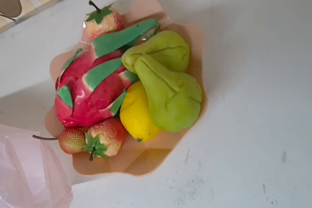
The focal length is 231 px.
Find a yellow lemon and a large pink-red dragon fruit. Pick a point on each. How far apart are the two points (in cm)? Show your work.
Yellow lemon: at (137, 117), depth ≈ 29.4 cm
Large pink-red dragon fruit: at (89, 98), depth ≈ 30.1 cm
Gap across the image ≈ 6.7 cm
Depth gap = 30.1 - 29.4 = 0.7 cm
Straight-line distance = √(gap across the image² + depth gap²) = √(6.7² + 0.7²) = 6.7 cm
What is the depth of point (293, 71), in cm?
30.1
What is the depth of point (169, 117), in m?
0.249
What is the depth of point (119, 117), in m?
0.339
